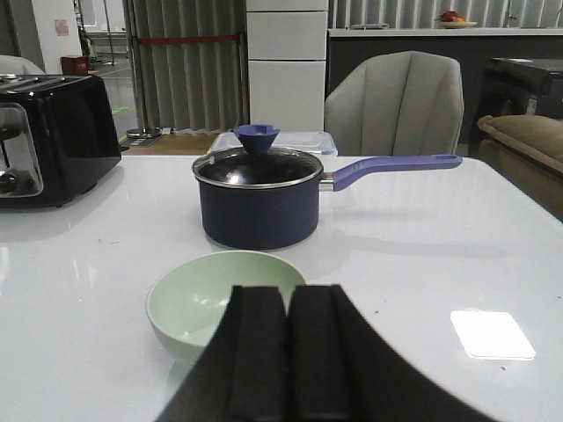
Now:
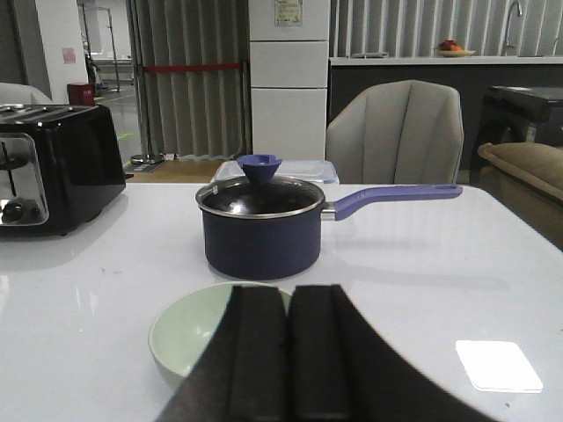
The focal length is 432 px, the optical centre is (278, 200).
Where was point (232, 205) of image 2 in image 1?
[229, 175]
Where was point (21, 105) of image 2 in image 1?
[13, 76]
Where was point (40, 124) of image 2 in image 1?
[31, 93]
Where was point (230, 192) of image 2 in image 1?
[226, 163]
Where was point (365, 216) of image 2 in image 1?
[363, 187]
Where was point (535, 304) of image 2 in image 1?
[532, 272]
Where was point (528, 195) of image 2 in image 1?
[527, 168]
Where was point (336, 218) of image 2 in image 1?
[334, 188]
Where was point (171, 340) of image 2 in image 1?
[168, 308]
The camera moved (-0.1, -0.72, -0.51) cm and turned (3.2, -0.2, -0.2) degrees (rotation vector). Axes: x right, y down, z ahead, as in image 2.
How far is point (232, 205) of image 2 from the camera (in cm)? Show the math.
In image 1: (229, 175)
Lens distortion: small
Without the rotation = (229, 175) rotated by (-3.2, 0.2, 0.2) degrees = (231, 199)
Shift in y = 199 - 205 = -6 px, too small to triangulate
Depth ≈ 56.2 cm
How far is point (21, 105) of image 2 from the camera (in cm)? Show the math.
In image 1: (13, 76)
Lens distortion: small
Without the rotation = (13, 76) rotated by (-3.2, 0.2, 0.2) degrees = (19, 101)
Shift in y = 101 - 105 = -4 px, too small to triangulate
Depth ≈ 79.5 cm
